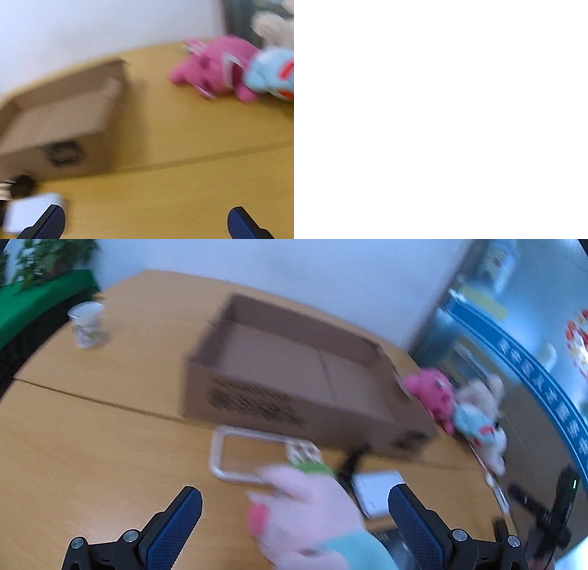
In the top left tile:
So how far away from us is the pink plush at (x=210, y=68) in this picture in cm? Roughly is fine. Return JSON.
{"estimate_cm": 41}
Please verify whether the lens is less than 20 centimetres from the blue plush at (x=280, y=75). Return JSON.
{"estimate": false}
What depth does the camera see the spot at (x=45, y=193) at in cm? Roughly is fine. Return JSON.
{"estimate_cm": 30}
If you measured from the camera, would the spot at (x=209, y=74) or the spot at (x=251, y=39) be closer? Return JSON.
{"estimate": "spot at (x=209, y=74)"}
